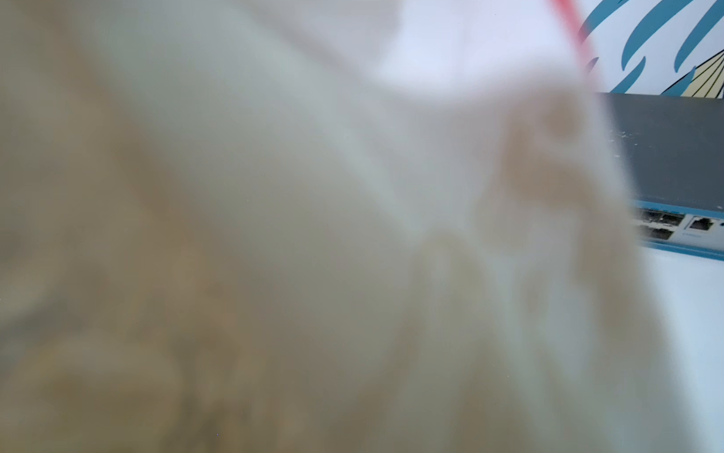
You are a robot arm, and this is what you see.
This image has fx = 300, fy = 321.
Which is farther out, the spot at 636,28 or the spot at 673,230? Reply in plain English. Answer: That would be the spot at 636,28.
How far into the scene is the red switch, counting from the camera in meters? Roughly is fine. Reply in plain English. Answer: I don't see the red switch anywhere in the frame.
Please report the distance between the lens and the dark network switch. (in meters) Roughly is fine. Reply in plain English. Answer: It's about 0.30 metres away.
